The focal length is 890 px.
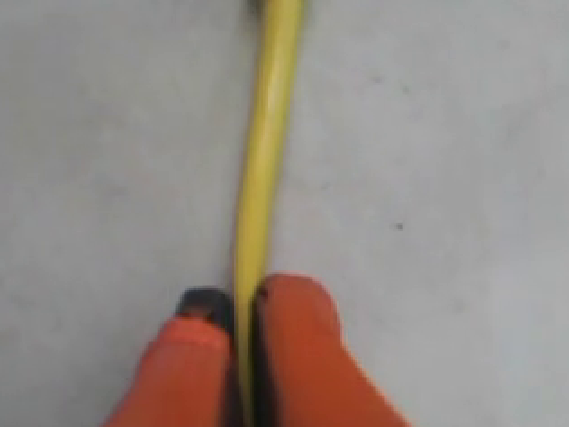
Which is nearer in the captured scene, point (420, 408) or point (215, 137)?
point (215, 137)

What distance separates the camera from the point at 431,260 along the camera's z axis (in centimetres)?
15.2

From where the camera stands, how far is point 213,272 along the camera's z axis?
141 mm

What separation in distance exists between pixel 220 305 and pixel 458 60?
60 mm

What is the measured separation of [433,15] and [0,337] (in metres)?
0.083

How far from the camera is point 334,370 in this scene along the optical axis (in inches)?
3.82

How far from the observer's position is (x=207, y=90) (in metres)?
0.133

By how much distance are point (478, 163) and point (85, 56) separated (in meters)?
0.067

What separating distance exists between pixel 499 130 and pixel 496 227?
0.017 metres

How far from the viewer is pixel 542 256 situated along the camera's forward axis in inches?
6.20

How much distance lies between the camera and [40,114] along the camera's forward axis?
12.7 centimetres

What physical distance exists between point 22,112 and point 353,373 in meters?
0.062

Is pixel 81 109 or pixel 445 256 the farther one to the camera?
pixel 445 256

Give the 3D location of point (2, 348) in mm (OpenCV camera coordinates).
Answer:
(-42, 20, 134)

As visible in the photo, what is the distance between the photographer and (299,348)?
0.101 meters

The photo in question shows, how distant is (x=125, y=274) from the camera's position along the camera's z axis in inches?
5.39

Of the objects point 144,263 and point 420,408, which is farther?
point 420,408

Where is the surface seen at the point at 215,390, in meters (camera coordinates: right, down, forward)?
(-0.007, 0.018, 0.092)

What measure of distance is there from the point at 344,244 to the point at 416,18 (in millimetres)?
38

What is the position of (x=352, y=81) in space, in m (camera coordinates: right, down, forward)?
(0.011, -0.021, 0.140)

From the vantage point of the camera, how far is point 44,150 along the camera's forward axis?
0.422ft
